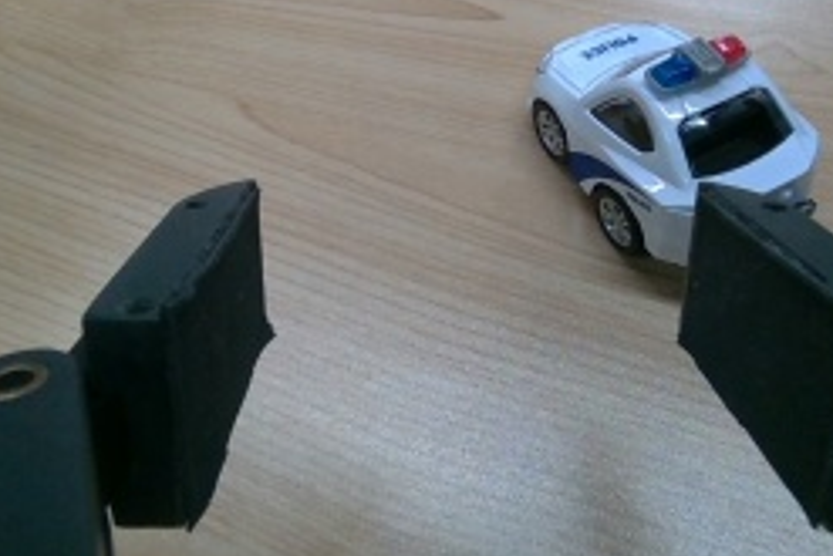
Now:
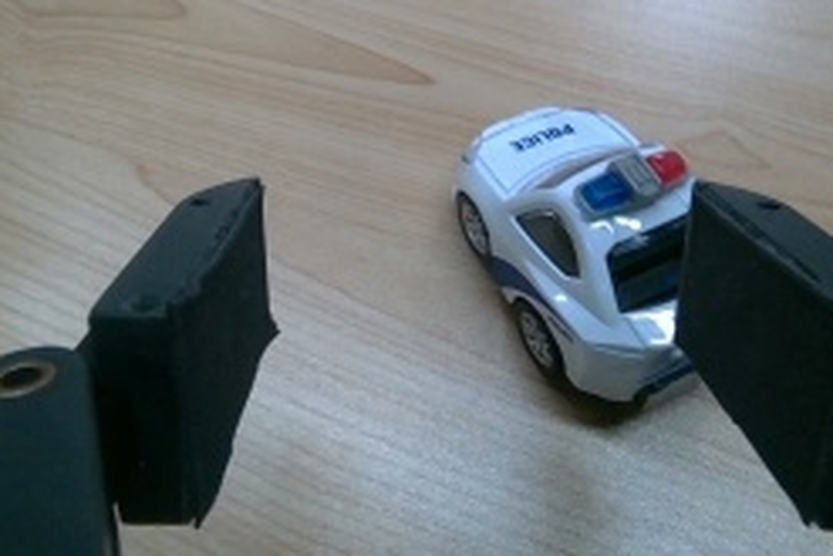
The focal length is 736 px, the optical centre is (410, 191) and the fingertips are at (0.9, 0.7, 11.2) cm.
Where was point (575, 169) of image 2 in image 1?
[643, 62]
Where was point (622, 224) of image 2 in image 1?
[690, 99]
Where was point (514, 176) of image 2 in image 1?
[586, 78]
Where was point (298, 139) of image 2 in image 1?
[382, 73]
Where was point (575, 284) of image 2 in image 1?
[649, 158]
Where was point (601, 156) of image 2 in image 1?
[666, 50]
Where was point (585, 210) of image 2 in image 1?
[655, 89]
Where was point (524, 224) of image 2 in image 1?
[598, 115]
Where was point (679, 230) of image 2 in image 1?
[743, 106]
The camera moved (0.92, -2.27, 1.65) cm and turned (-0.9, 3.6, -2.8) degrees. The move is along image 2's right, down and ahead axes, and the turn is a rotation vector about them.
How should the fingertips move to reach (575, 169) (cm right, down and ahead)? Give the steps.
In image 1: (643, 62)
Lens distortion: small
Without the rotation = (643, 62) rotated by (0.9, -3.6, 2.8) degrees = (600, 63)
Disparity in y = 63 - 169 = -106 px
Pixels from centre = 63 - 191 = -128 px
Depth = (focal length · move down - pixels from centre · move ahead) / disparity = (736 · (-2.27) - (-128) · 1.65) / (-106) = (-1670.72 - (-211.2)) / (-106) = -1459.52 / (-106) = 13.8 cm
Right of the camera = (x - centre x) · depth / focal length = (575 - 410) · 13.8 / 736 = 3.1 cm
Down from the camera = (y - centre y) · depth / focal length = (169 - 191) · 13.8 / 736 = -0.4 cm
Offset = (right, down, depth) - fingertips = (3.1, -0.4, 13.8) - (0.9, 0.7, 11.2) = (2.2, -1.1, 2.6) cm
Between the fingers? no
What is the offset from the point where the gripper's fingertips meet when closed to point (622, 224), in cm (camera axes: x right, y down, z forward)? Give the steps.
In image 1: (690, 99)
Lens distortion: small
Without the rotation = (690, 99) rotated by (0.9, -3.6, 2.8) degrees = (643, 102)
Disparity in y = 102 - 224 = -122 px
Pixels from centre = 102 - 191 = -89 px
Depth = (focal length · move down - pixels from centre · move ahead) / disparity = (736 · (-2.27) - (-89) · 1.65) / (-122) = (-1670.72 - (-146.85)) / (-122) = -1523.87 / (-122) = 12.5 cm
Right of the camera = (x - centre x) · depth / focal length = (622 - 410) · 12.5 / 736 = 3.6 cm
Down from the camera = (y - centre y) · depth / focal length = (224 - 191) · 12.5 / 736 = 0.6 cm
Offset = (right, down, depth) - fingertips = (3.6, 0.6, 12.5) - (0.9, 0.7, 11.2) = (2.7, -0.1, 1.3) cm
Between the fingers? maybe
